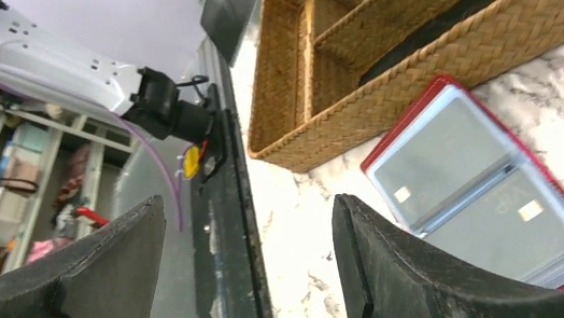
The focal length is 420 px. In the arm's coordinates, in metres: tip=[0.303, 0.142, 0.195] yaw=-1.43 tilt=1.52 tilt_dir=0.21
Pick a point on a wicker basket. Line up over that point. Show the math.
Wicker basket: pixel (312, 114)
Going straight down, the gripper lands at: (518, 293)
Error right in the image ~ -0.092 m
Error up in the image ~ 0.166 m
Image right, in the arm's axes = (cos(yaw), sin(yaw)) = (cos(-1.43), sin(-1.43)) = (0.140, -0.990)
Image up, in the arm's axes = (-sin(yaw), cos(yaw)) = (0.990, 0.140)
Move = error right * image right + error up * image up = -0.092 * (0.140, -0.990) + 0.166 * (0.990, 0.140) = (0.151, 0.114) m
New position = tip + move = (0.303, 0.142) + (0.151, 0.114) = (0.454, 0.256) m
Distance to move = sqrt(0.151**2 + 0.114**2) = 0.189 m
Lined up before the move (within 0.02 m)? 0.189 >= 0.02, so no
